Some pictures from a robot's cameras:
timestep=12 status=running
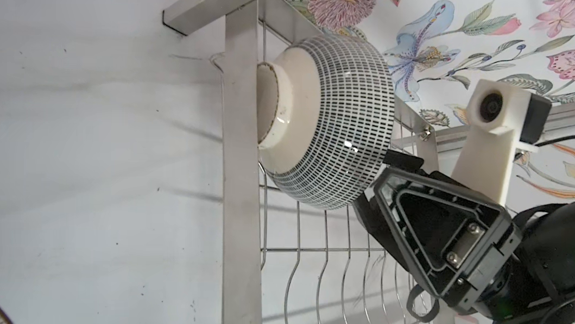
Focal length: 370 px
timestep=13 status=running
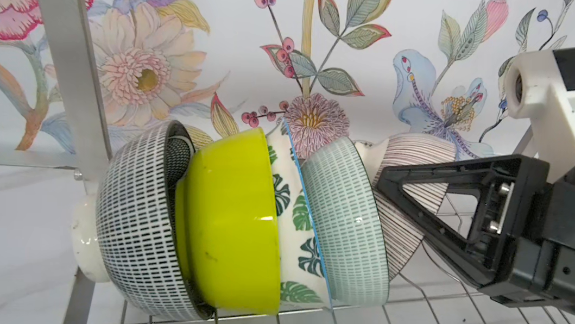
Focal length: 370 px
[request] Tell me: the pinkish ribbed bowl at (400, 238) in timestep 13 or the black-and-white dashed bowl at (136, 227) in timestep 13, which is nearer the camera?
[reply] the black-and-white dashed bowl
